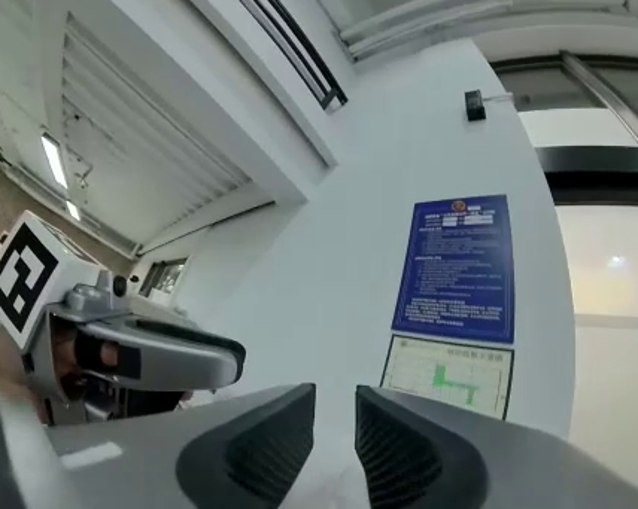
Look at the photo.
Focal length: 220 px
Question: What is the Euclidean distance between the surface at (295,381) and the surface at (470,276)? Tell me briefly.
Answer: Straight line: 59.6 cm.

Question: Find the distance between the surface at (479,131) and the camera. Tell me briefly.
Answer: The depth is 73.9 cm.

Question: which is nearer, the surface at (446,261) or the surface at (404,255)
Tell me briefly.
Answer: That's the surface at (446,261).

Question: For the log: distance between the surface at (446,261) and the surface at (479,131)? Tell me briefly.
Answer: I'd say 63.6 cm.

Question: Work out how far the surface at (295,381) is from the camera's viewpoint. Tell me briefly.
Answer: Maybe 64.2 cm.

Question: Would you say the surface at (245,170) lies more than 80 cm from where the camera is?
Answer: Yes

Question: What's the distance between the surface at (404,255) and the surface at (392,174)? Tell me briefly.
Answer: About 42.4 cm.

